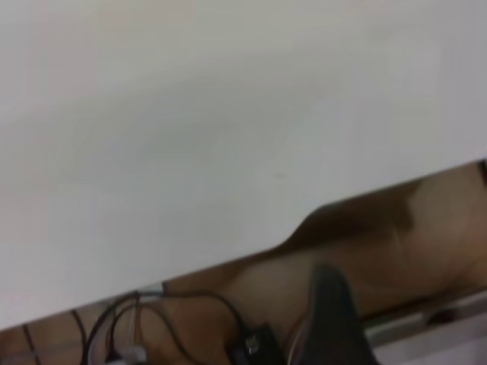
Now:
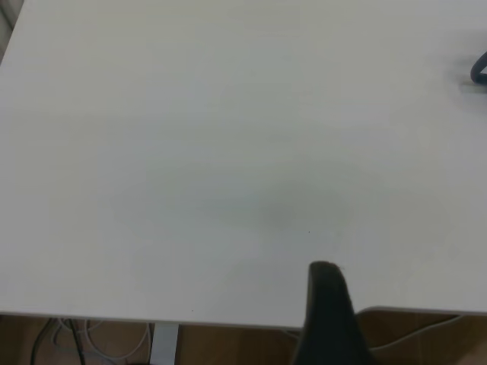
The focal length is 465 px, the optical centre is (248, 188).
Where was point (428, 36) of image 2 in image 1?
out of view
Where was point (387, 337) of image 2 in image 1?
hidden
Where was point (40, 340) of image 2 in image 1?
hidden
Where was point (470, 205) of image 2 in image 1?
[392, 72]
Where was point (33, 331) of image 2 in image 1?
hidden
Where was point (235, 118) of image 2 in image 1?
[120, 51]
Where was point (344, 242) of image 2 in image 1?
[277, 153]
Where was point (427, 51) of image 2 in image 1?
out of view
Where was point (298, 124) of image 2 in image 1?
[192, 37]
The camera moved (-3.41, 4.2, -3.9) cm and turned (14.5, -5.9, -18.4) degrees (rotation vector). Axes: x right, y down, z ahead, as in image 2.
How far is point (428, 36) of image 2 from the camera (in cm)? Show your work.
In image 1: out of view, so can't triangulate
Depth by eye ~ 61.2 cm
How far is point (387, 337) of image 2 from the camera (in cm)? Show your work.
In image 1: hidden, so can't triangulate
Depth by eye ~ 136.7 cm
